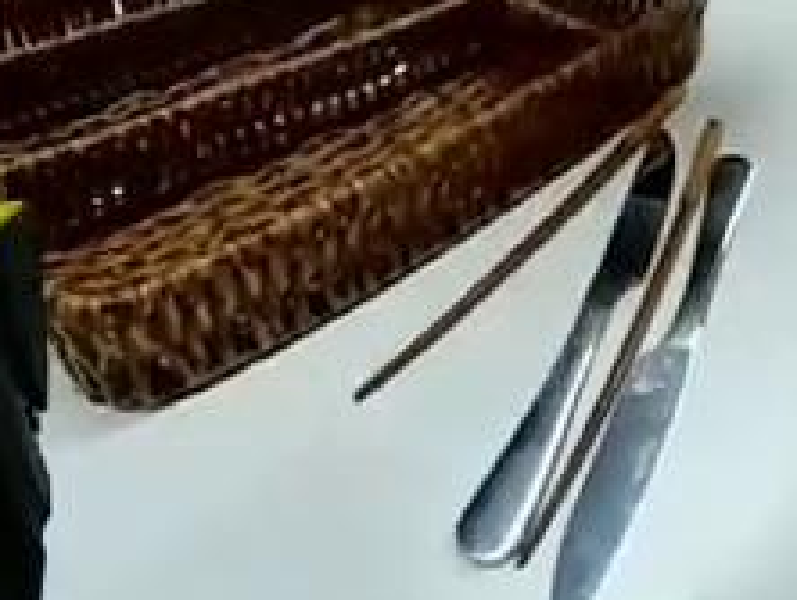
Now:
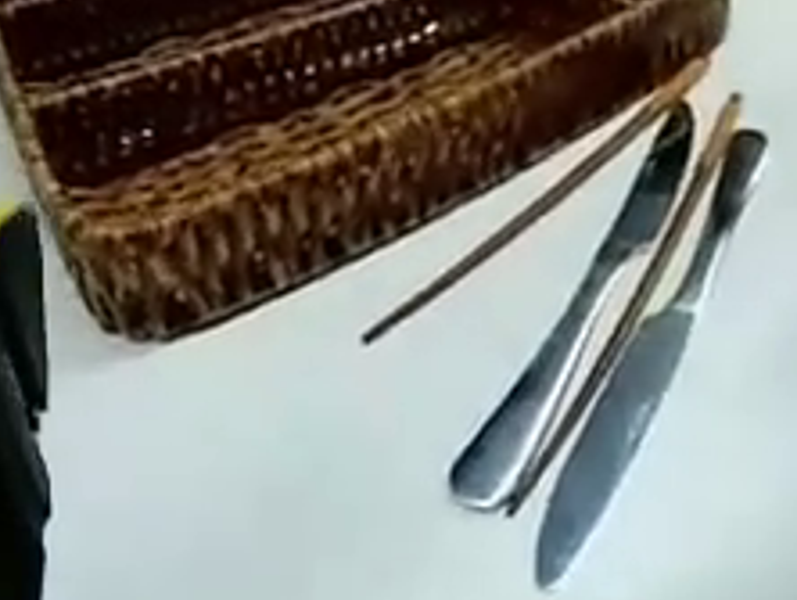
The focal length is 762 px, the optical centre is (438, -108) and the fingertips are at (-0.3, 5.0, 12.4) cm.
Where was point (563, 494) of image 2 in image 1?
[573, 541]
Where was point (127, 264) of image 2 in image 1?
[107, 333]
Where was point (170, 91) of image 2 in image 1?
[140, 149]
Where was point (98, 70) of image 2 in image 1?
[65, 129]
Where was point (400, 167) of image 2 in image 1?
[379, 217]
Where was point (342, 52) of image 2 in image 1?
[313, 99]
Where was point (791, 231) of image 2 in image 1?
[783, 250]
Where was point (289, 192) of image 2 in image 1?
[268, 252]
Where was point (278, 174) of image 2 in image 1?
[255, 234]
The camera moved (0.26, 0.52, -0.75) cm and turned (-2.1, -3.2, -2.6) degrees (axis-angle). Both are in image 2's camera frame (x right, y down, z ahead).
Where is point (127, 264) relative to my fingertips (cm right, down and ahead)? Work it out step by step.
Same point in image 1: (107, 333)
Lens distortion: too large to triangulate
Depth by eye ~ 18.5 cm
Right of the camera ~ -8.9 cm
Down from the camera ~ 10.6 cm
From the fingertips = (right, down, depth) - fingertips = (-8.9, 10.6, 18.5) - (-0.3, 5.0, 12.4) = (-8.6, 5.6, 6.1) cm
If I closed now, would that point be between the fingertips? no
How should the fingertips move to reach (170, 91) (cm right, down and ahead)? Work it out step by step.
Same point in image 1: (140, 149)
Lens distortion: too large to triangulate
Depth by eye ~ 27.4 cm
Right of the camera ~ -10.4 cm
Down from the camera ~ 7.7 cm
From the fingertips = (right, down, depth) - fingertips = (-10.4, 7.7, 27.4) - (-0.3, 5.0, 12.4) = (-10.1, 2.7, 15.0) cm
If I closed now, would that point be between the fingertips? no
